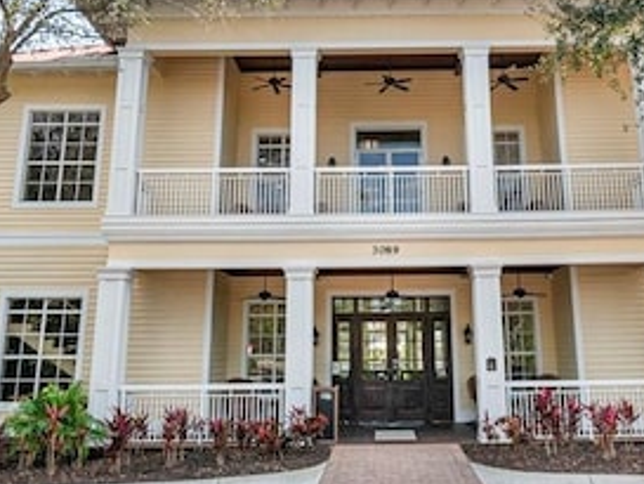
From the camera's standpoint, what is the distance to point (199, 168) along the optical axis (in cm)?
1212

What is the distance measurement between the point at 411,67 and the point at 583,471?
26.7 feet

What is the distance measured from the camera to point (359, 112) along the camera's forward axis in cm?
1411

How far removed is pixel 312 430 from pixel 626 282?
6.18 meters

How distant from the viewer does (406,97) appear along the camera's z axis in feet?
46.2

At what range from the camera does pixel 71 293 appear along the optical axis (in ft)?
43.2

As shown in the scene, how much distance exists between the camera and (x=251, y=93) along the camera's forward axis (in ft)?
46.9

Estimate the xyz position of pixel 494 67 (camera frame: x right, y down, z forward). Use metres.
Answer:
(3.48, -3.53, 13.60)

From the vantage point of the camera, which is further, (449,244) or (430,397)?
(430,397)

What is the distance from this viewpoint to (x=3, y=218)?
44.2 ft

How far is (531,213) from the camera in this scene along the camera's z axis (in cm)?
1108

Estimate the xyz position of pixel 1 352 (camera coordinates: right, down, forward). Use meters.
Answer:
(-5.61, 1.88, 13.12)

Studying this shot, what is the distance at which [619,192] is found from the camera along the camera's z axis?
1189 cm

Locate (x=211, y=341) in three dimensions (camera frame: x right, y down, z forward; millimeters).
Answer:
(-1912, 1684, 12792)

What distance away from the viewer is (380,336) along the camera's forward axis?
13.7 m

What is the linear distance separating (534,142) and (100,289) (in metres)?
8.58

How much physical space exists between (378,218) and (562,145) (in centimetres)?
385

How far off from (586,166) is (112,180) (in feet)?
25.9

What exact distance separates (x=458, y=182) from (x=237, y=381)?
17.5ft

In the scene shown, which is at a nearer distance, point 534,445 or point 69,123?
point 534,445
